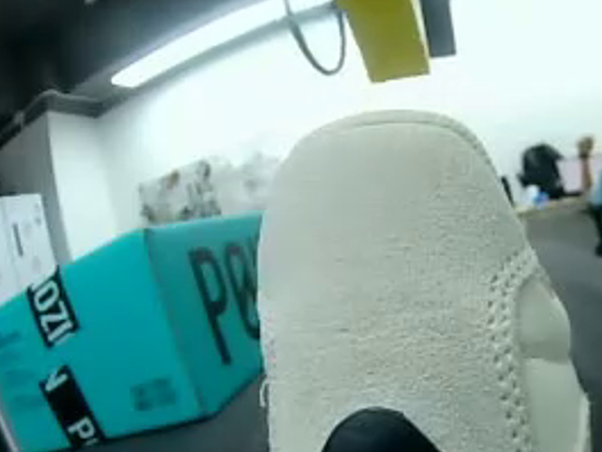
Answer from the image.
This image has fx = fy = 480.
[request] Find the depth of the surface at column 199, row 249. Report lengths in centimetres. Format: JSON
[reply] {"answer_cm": 43.1}
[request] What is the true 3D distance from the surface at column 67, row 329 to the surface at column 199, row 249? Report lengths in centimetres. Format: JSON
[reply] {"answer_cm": 14.2}
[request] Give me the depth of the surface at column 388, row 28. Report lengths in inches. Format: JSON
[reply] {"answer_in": 5.7}
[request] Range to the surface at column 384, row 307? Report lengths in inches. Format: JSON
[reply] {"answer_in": 3.2}
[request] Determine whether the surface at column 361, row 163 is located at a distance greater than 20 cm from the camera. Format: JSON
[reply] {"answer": false}
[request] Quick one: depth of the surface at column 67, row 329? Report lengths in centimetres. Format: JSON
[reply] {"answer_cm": 39.5}
